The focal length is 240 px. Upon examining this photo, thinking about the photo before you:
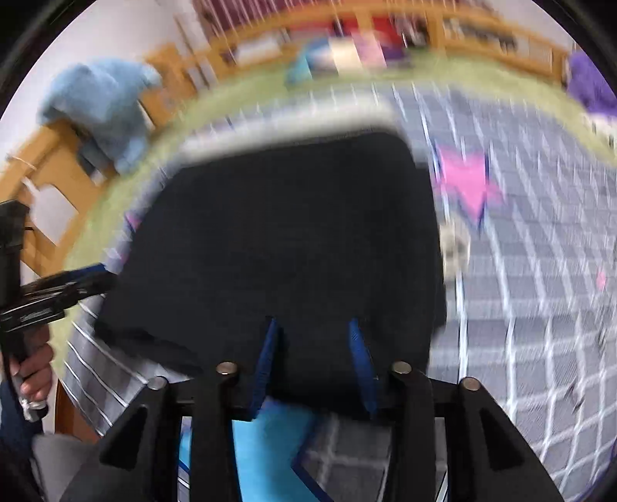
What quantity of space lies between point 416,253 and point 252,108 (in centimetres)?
52.1

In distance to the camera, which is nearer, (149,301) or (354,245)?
(354,245)

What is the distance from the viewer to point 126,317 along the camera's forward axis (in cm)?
16.4

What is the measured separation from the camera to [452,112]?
0.282 metres

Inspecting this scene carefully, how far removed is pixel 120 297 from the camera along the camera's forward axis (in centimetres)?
18.2

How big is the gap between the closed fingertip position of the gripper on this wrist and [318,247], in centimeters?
5.0

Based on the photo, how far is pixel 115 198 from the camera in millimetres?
479

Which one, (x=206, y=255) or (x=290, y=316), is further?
(x=206, y=255)

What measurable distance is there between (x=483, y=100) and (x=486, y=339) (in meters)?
0.462

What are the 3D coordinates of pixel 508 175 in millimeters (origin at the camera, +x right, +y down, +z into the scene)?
(237, -106, 200)

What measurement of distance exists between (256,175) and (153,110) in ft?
3.343

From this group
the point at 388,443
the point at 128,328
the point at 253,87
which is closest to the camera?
the point at 388,443

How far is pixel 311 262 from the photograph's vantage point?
0.144m

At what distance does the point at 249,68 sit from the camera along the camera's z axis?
75.3 centimetres

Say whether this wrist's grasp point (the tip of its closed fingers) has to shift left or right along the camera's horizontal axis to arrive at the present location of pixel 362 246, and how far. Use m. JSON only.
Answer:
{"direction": "right", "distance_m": 0.029}

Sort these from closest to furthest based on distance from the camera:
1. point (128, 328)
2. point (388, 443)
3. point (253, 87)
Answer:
point (388, 443)
point (128, 328)
point (253, 87)

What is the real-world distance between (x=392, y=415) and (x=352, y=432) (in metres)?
0.089

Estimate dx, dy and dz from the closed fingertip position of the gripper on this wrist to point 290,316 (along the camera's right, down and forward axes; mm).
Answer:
(-14, -7, 0)

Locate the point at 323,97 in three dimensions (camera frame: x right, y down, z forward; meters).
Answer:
(0.022, -0.339, 0.402)

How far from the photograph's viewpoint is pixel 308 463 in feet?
0.389

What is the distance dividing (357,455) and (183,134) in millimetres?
792

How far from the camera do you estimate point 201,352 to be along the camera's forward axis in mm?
137

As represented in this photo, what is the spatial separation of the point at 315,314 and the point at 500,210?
21.4cm

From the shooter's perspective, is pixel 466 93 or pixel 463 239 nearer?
pixel 463 239

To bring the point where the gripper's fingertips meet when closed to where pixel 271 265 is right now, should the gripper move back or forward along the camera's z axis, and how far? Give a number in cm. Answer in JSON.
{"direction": "forward", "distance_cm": 2.2}

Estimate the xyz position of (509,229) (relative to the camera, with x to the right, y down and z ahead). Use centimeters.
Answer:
(18.9, -3.3, 17.1)

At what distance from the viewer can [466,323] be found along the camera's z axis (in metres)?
0.144
